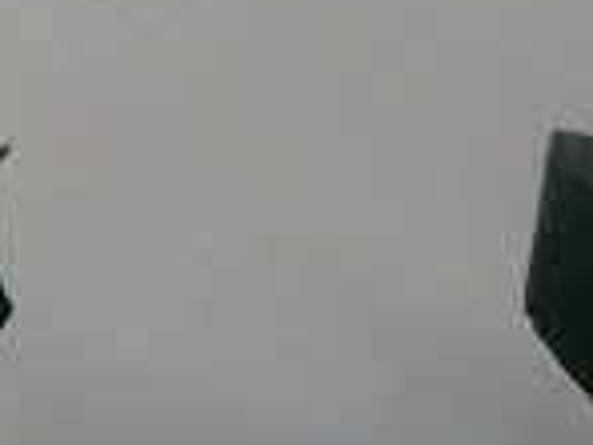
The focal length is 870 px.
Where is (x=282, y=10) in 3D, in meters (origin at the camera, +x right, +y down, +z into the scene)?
(-0.005, -0.064, 0.262)

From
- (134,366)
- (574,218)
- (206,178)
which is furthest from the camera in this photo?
(206,178)

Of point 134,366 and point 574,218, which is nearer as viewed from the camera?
point 574,218

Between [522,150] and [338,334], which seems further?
[522,150]

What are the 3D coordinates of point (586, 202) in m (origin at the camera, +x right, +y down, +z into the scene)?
(0.029, -0.002, 0.092)

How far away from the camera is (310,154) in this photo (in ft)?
0.696

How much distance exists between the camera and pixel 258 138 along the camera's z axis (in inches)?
8.56

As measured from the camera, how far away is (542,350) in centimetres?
16.8

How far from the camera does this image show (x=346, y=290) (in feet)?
0.592

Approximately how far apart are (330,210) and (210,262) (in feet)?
0.099

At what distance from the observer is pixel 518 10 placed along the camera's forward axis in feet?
0.830

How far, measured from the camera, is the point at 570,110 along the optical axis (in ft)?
0.718

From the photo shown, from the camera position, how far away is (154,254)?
0.190 meters

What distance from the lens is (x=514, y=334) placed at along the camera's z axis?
0.563 ft

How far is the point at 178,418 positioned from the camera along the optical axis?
0.160 m

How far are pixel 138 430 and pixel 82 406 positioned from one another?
1.2 cm

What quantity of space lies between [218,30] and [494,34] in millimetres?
79

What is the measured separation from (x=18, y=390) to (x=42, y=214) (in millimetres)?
50

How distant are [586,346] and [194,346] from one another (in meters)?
0.094

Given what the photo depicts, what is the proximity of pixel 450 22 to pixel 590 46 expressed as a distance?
3.8 centimetres

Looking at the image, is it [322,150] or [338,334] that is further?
[322,150]

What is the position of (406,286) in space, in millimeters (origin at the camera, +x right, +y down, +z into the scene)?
(22, 13, 181)

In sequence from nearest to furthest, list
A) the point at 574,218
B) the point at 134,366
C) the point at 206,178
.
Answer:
the point at 574,218 → the point at 134,366 → the point at 206,178
